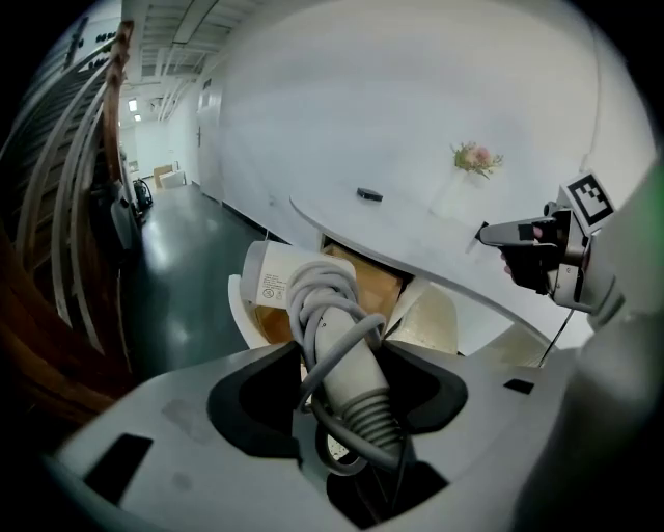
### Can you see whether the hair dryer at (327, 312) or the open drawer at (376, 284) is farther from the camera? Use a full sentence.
Looking at the hair dryer at (327, 312) and the open drawer at (376, 284), the one further back is the open drawer.

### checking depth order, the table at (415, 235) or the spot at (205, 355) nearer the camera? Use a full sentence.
Weighing the table at (415, 235) against the spot at (205, 355) for camera distance, the nearer is the table at (415, 235).

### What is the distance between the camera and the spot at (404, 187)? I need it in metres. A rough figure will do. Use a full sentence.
Relative to the camera, the spot at (404, 187) sits at a depth of 0.66m.

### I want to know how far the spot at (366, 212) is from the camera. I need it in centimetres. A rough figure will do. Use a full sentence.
From where the picture was taken, the spot at (366, 212) is about 34cm away.

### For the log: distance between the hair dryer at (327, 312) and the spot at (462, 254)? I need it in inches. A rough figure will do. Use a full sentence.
The vector from the hair dryer at (327, 312) to the spot at (462, 254) has a length of 14in.

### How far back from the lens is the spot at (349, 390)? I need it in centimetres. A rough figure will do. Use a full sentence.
The range from the camera to the spot at (349, 390) is 7cm.

